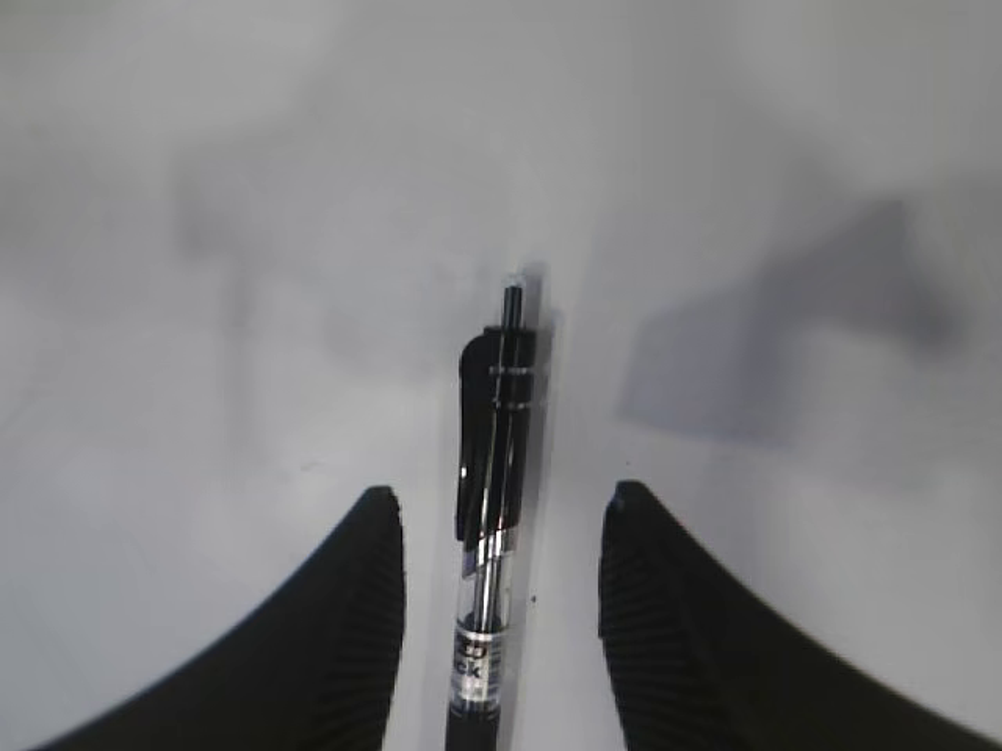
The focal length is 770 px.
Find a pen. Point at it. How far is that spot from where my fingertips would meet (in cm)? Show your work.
Where the fingertips would meet: at (496, 507), depth ≈ 12.1 cm
Pen: at (495, 363), depth ≈ 16.1 cm
Forward = object depth − fingertip depth = 16.1 − 12.1 = 4.0 cm
Right of the fingertips ≈ -0.1 cm
Down from the fingertips ≈ -2.2 cm
Distance = √(forward² + right² + down²) = √(4.0² + (-0.1)² + (-2.2)²) = 4.6 cm
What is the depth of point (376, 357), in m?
0.18
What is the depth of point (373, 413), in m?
0.18
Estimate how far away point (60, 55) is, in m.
0.19
